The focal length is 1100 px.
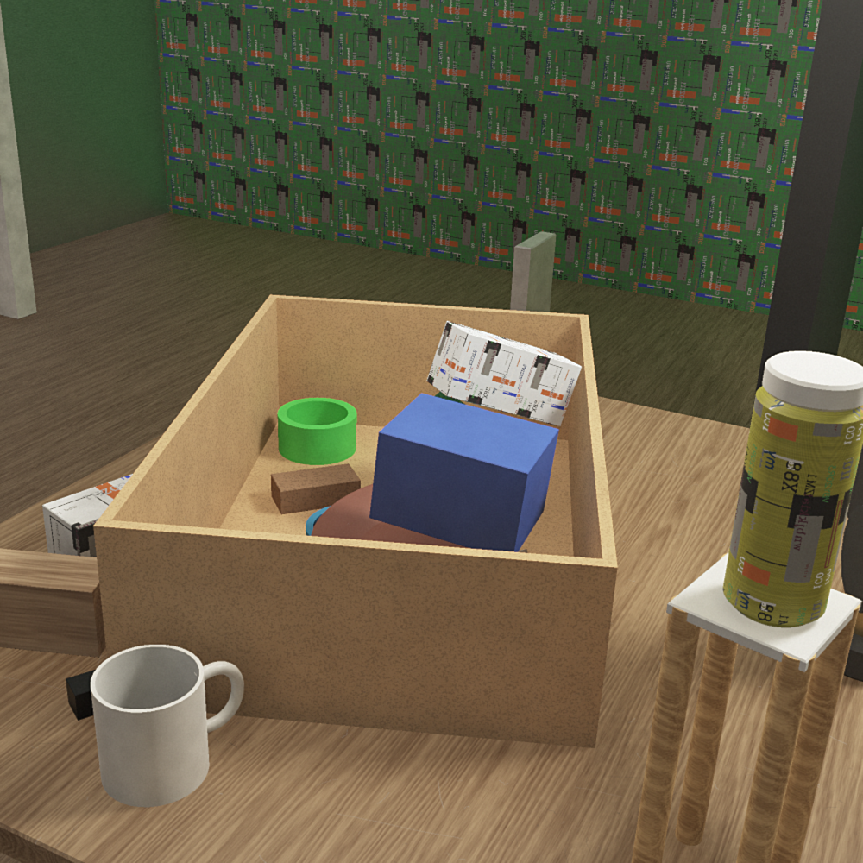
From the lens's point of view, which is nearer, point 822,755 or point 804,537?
point 804,537

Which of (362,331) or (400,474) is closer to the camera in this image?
(400,474)

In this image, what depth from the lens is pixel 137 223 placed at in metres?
5.090

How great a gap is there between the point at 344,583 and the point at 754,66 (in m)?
3.554

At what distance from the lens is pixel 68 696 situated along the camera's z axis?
2.972 ft

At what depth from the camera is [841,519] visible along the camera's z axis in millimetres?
611

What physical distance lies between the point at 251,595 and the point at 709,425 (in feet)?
2.721

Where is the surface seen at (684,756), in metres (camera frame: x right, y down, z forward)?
(0.203, 0.261, 0.881)

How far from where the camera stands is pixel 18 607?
0.958 m

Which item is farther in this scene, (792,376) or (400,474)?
(400,474)

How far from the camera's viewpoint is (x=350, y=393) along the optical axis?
1.423 meters

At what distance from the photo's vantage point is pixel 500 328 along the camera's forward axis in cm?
136.7

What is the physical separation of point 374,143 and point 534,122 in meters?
0.733

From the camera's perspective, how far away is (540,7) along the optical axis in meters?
4.141

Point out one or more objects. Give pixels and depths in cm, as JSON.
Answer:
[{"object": "box", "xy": [503, 374], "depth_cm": 115.1}, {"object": "jar", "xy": [795, 488], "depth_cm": 59.5}]

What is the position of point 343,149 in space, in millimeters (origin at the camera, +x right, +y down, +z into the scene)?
(-378, -1216, 4738)

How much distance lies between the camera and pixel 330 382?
55.86 inches

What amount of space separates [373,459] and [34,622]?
1.615 ft
